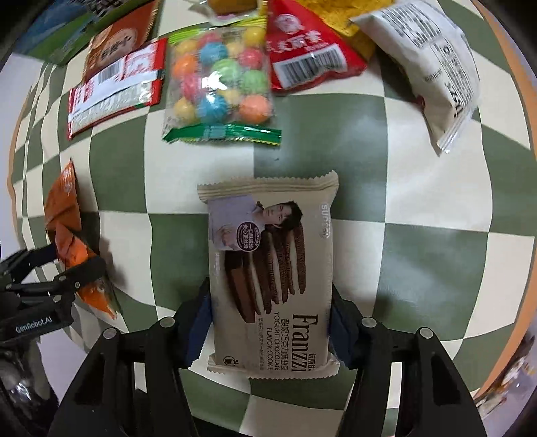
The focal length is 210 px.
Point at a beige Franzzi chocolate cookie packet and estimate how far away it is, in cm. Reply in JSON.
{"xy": [269, 228], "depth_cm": 9.2}
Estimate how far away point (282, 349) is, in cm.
9.0
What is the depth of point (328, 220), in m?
0.09
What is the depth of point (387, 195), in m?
0.10
